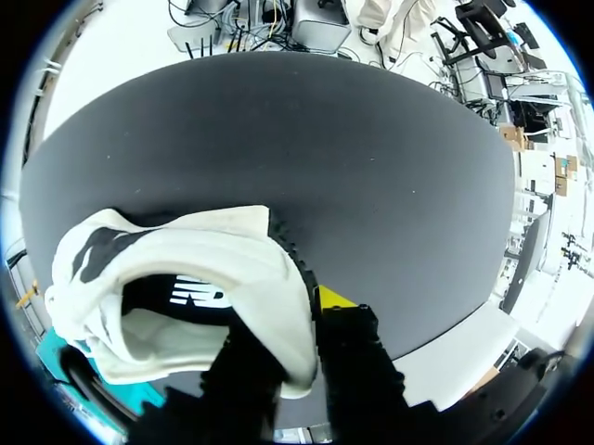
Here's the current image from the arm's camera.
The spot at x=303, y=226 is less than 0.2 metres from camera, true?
yes
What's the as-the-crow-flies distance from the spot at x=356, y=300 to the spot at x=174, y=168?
0.210 metres
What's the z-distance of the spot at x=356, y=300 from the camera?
0.185 metres
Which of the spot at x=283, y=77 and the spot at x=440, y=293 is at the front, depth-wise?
the spot at x=283, y=77
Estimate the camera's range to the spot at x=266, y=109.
0.133 metres
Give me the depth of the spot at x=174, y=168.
0.127 metres
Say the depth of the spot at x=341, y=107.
0.144 metres
